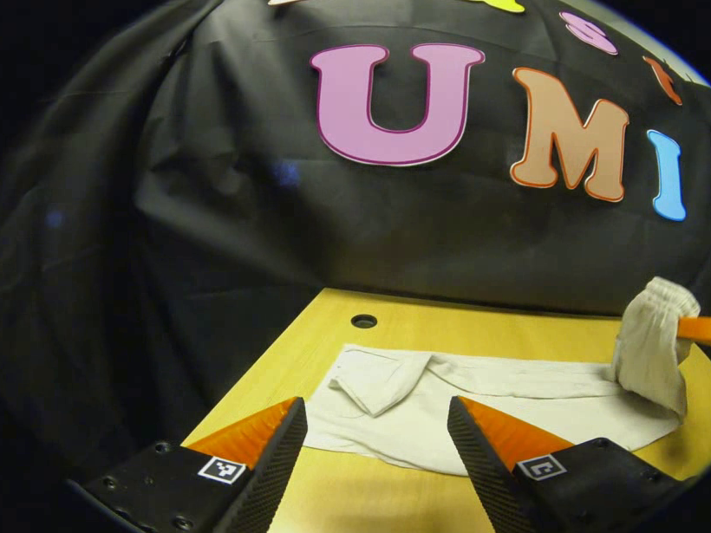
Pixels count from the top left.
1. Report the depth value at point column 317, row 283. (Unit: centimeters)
Roughly 66.7 centimeters.
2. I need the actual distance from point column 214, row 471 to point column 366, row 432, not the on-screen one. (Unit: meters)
Roughly 0.260 meters.
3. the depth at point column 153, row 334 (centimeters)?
Roughly 58.7 centimeters.
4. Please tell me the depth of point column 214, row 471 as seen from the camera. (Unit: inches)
Roughly 2.3 inches.
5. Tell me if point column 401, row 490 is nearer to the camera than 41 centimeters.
Yes.
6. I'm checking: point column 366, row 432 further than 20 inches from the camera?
No.
